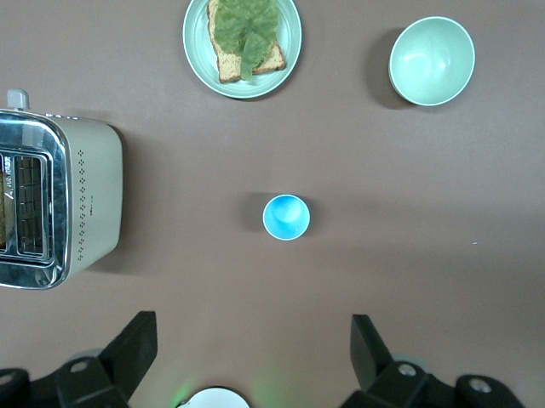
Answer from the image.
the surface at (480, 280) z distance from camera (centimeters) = 65
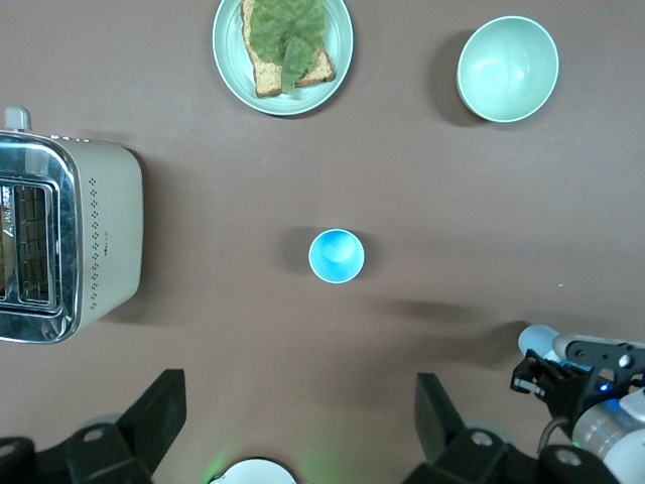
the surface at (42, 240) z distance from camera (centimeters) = 47
